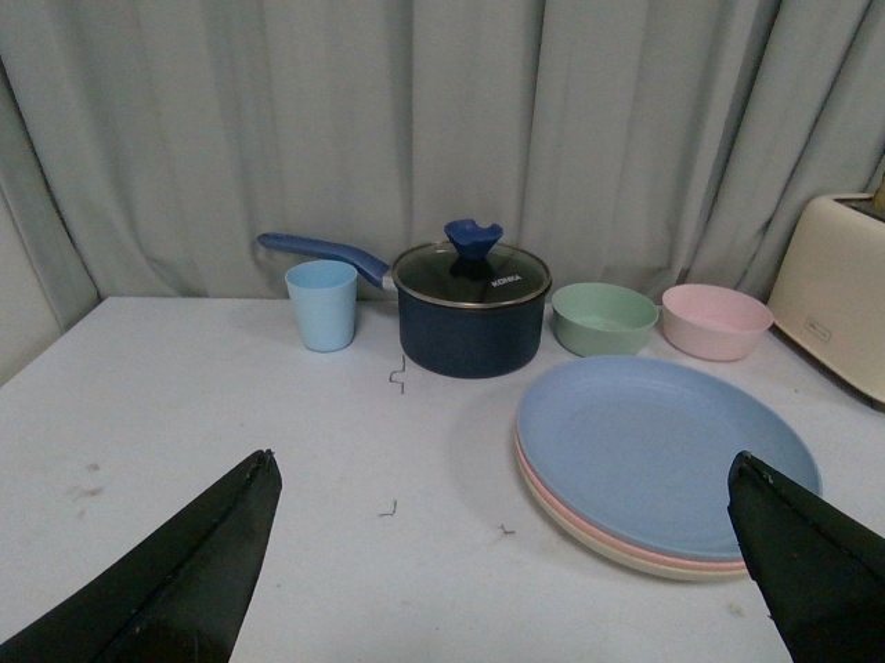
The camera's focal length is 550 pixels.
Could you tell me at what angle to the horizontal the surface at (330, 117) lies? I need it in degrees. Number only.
84
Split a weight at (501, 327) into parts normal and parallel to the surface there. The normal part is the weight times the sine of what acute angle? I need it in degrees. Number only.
7
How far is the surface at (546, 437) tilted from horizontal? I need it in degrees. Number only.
33
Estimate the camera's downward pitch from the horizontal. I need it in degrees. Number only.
30
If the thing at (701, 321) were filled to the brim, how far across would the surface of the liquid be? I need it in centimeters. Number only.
10.9
